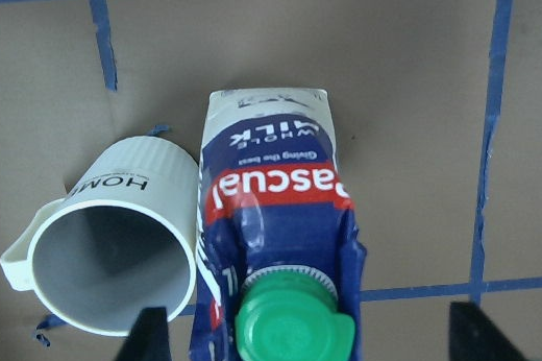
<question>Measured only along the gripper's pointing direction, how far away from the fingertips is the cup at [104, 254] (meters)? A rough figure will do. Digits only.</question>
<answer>0.14</answer>
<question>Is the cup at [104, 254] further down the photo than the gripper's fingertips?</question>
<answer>no</answer>
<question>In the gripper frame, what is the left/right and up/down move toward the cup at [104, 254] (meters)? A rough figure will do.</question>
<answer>0.12 left; 0.03 down</answer>
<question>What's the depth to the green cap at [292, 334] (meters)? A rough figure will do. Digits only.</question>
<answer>0.14</answer>
